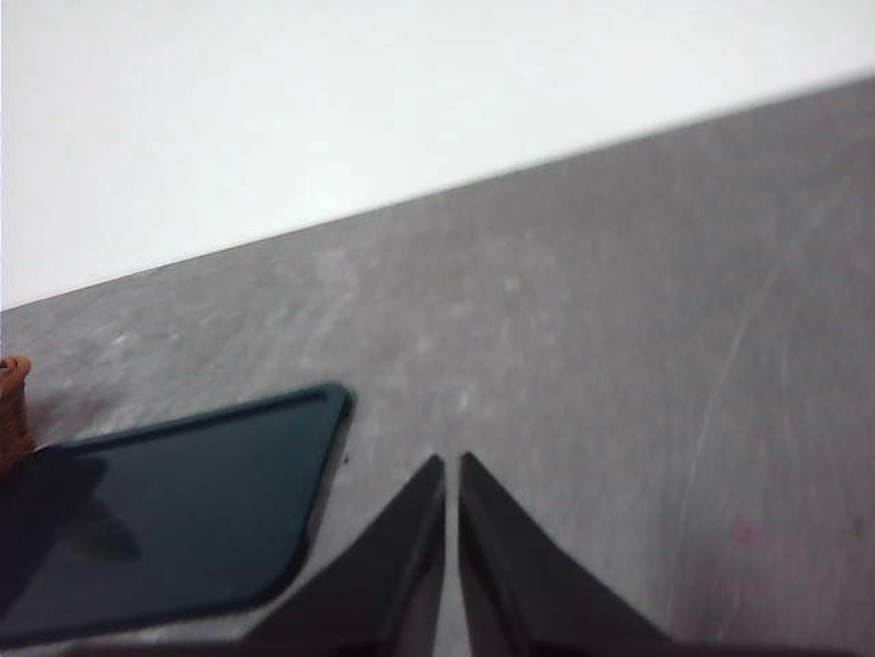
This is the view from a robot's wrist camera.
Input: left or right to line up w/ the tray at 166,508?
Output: Left.
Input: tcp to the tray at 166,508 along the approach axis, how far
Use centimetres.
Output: 19.3 cm.
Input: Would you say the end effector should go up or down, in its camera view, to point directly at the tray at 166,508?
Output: Down.
